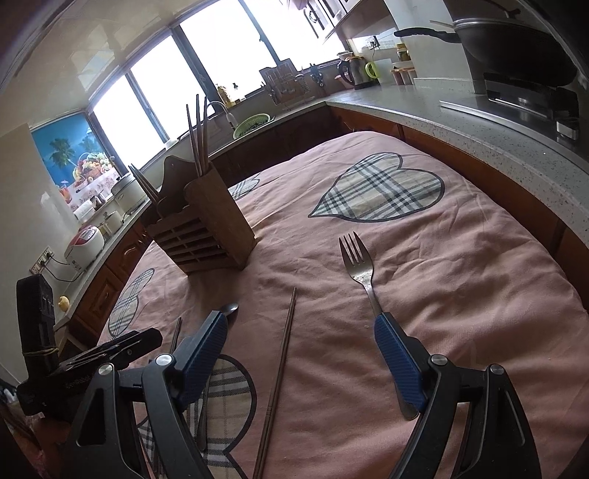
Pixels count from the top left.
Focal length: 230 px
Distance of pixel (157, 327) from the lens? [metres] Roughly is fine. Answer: Approximately 0.28 m
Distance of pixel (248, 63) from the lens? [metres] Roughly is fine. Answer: Approximately 1.34 m
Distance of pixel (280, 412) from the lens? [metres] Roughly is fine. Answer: Approximately 0.14 m
